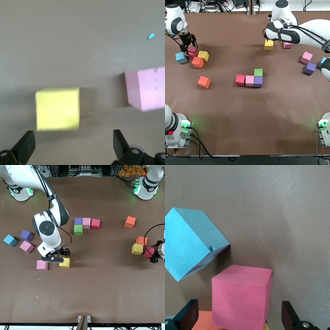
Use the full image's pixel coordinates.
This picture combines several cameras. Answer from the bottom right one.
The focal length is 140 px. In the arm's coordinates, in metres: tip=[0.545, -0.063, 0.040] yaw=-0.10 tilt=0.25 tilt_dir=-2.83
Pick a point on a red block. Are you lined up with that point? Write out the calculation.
Red block: pixel (241, 298)
Going straight down, the gripper lands at: (240, 308)
Offset right in the picture ≈ 0.004 m
Offset up in the picture ≈ 0.018 m
Picture right, in the arm's axes = (cos(yaw), sin(yaw)) = (cos(-0.10), sin(-0.10)) = (0.995, -0.100)
Picture up, in the arm's axes = (-sin(yaw), cos(yaw)) = (0.100, 0.995)
Move = offset right × picture right + offset up × picture up = 0.004 × (0.995, -0.100) + 0.018 × (0.100, 0.995) = (0.006, 0.018) m
Target = tip + move = (0.545, -0.063) + (0.006, 0.018) = (0.551, -0.045) m
Distance to move = √(0.006² + 0.018²) = 0.019 m
Lined up (within 0.02 m)? 0.019 < 0.02, so yes
